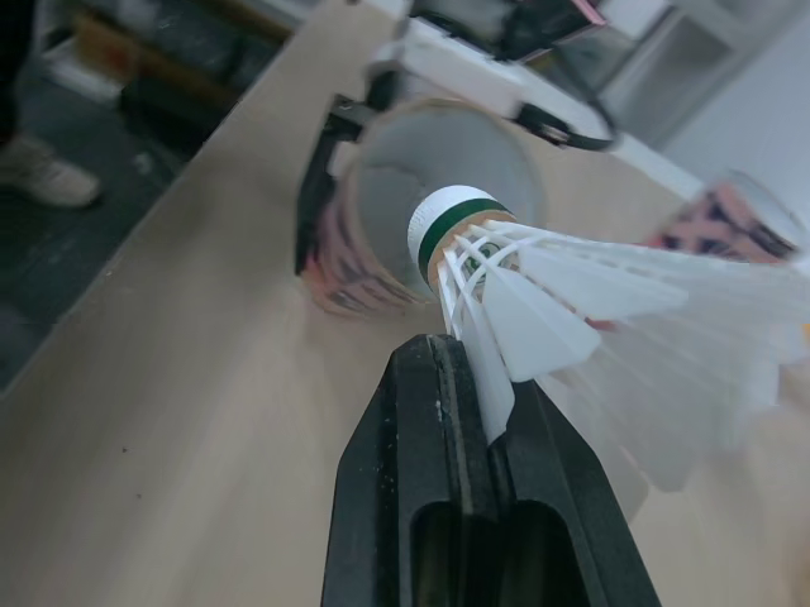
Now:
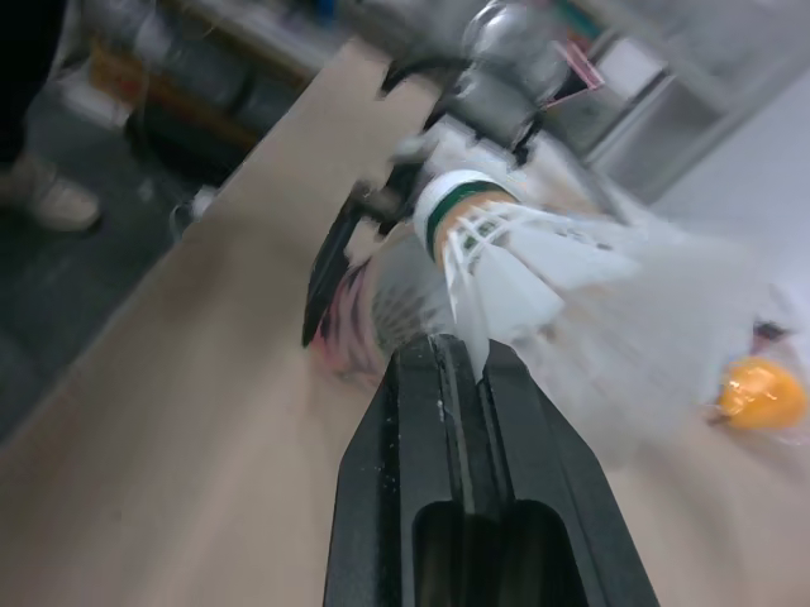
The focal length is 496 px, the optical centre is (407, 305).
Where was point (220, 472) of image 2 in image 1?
[214, 399]
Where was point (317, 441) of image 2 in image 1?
[314, 370]
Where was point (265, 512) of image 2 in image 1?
[262, 438]
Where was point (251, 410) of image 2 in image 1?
[244, 339]
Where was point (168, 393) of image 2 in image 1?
[156, 322]
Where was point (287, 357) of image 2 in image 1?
[280, 286]
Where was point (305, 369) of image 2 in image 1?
[300, 297]
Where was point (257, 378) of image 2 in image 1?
[249, 308]
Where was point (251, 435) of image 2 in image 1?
[245, 363]
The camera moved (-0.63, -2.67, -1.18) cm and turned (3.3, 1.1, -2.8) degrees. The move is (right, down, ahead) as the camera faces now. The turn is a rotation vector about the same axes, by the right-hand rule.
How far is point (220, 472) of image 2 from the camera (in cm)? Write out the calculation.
Match in image 1: (214, 399)
Lens distortion: small
Without the rotation = (214, 399) rotated by (-3.3, -1.1, 2.8) degrees = (195, 420)
Disparity in y = 420 - 472 = -52 px
Pixels from centre = 420 - 305 = 115 px
Depth = (focal length * move down - pixels from centre * move ahead) / disparity = (496 * (-2.67) - 115 * (-1.18)) / (-52) = (-1324.32 - (-135.7)) / (-52) = -1188.62 / (-52) = 22.9 cm
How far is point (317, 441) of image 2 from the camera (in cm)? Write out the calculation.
Match in image 1: (314, 370)
Lens distortion: small
Without the rotation = (314, 370) rotated by (-3.3, -1.1, 2.8) degrees = (299, 395)
Disparity in y = 395 - 441 = -46 px
Pixels from centre = 395 - 305 = 90 px
Depth = (focal length * move down - pixels from centre * move ahead) / disparity = (496 * (-2.67) - 90 * (-1.18)) / (-46) = (-1324.32 - (-106.2)) / (-46) = -1218.12 / (-46) = 26.5 cm
